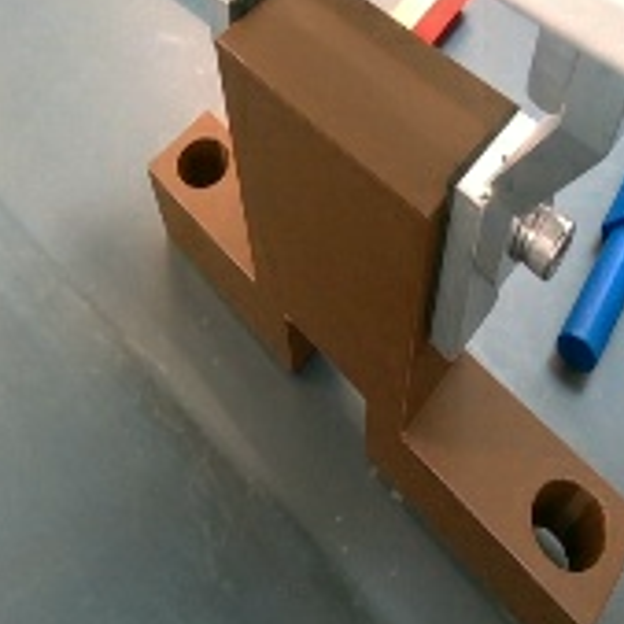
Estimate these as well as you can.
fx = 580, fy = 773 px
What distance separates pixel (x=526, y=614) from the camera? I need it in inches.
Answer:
6.2 inches, roughly.
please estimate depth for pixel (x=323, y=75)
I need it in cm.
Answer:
12.3 centimetres, roughly.
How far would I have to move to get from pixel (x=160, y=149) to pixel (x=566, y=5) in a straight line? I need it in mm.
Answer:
approx 212 millimetres
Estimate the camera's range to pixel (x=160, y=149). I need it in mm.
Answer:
Roughly 258 millimetres.
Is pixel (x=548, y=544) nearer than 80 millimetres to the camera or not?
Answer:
no
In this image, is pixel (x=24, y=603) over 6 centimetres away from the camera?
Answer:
yes
